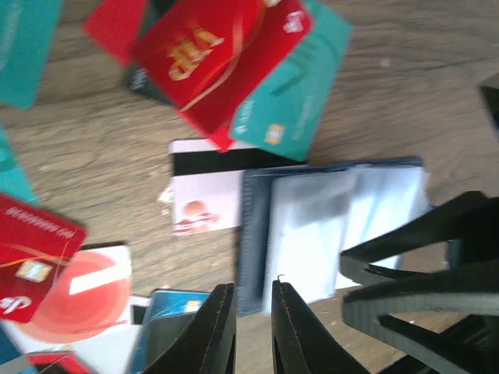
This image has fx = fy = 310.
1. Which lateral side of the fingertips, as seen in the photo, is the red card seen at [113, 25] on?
Left
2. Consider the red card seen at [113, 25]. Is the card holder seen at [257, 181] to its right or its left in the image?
Right
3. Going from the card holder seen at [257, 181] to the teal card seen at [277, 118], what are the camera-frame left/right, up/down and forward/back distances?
Right by 0.012 m, up by 0.036 m and back by 0.007 m
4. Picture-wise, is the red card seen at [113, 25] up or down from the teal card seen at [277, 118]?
Up
